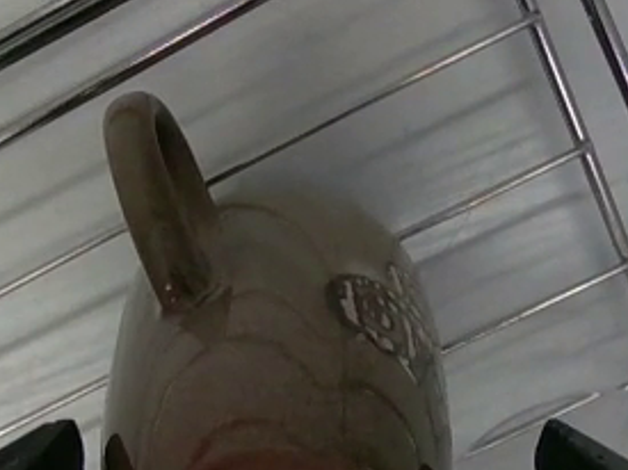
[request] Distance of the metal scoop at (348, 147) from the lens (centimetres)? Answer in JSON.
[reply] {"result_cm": null}
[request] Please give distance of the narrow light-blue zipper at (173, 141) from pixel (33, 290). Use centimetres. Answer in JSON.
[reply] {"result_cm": null}
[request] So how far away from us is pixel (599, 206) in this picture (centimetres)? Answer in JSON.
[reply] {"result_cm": 21.5}
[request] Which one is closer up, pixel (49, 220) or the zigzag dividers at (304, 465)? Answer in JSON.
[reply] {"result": null}
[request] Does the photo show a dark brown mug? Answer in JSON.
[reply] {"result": true}
